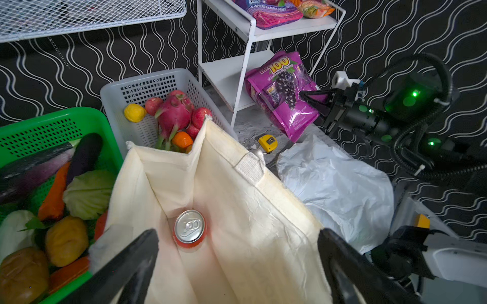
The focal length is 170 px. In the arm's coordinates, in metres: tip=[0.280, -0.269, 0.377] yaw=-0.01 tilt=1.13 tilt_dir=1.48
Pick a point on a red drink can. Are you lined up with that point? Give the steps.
Red drink can: at (189, 227)
Spot straight below the gripper: (209, 272)
Gap right in the picture ≈ -0.048 m
Gap up in the picture ≈ 0.060 m
Picture right, in the arm's axes = (cos(yaw), sin(yaw)) = (cos(-0.01), sin(-0.01)) = (1.000, -0.010)
Picture up, in the arm's axes = (-sin(yaw), cos(yaw)) = (0.010, 1.000)
Move = gap right × picture right + gap up × picture up = -0.048 × (1.000, -0.010) + 0.060 × (0.010, 1.000) = (-0.047, 0.060) m
Goal = tip + move = (0.280, -0.269) + (-0.047, 0.060) = (0.233, -0.209) m
Distance to move = √((-0.047)² + 0.060²) = 0.076 m
Lined up (within 0.02 m)? 0.076 ≥ 0.02, so no
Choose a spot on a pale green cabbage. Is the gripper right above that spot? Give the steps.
Pale green cabbage: at (88, 193)
Spot straight below the gripper: (209, 272)
Gap right in the picture ≈ -0.256 m
Gap up in the picture ≈ 0.116 m
Picture right, in the arm's axes = (cos(yaw), sin(yaw)) = (cos(-0.01), sin(-0.01)) = (1.000, -0.010)
Picture up, in the arm's axes = (-sin(yaw), cos(yaw)) = (0.010, 1.000)
Move = gap right × picture right + gap up × picture up = -0.256 × (1.000, -0.010) + 0.116 × (0.010, 1.000) = (-0.255, 0.119) m
Goal = tip + move = (0.280, -0.269) + (-0.255, 0.119) = (0.025, -0.150) m
Distance to move = √((-0.255)² + 0.119²) = 0.281 m
Lined up (within 0.02 m)? 0.281 ≥ 0.02, so no
